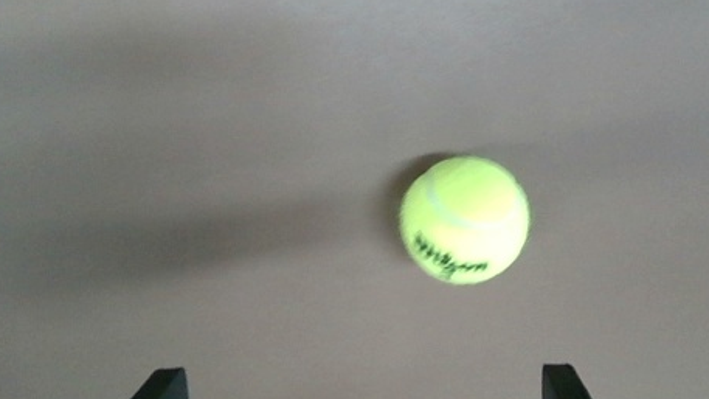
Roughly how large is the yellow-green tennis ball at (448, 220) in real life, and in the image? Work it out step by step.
True size ≈ 6.7 cm
Endpoints: (401, 220), (528, 220)
Size in pixels = 528 - 401 = 127 px
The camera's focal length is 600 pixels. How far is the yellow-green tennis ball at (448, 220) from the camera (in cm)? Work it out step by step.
Depth = focal length · true size / size in pixels = 600 · 6.7 / 127 = 31.7 cm
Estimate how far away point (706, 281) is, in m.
0.411
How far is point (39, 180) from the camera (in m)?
0.311
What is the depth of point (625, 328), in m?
0.406
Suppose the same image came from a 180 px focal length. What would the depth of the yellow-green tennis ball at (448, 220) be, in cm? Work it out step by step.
Depth = focal length · true size / size in pixels = 180 · 6.7 / 127 = 9.5 cm
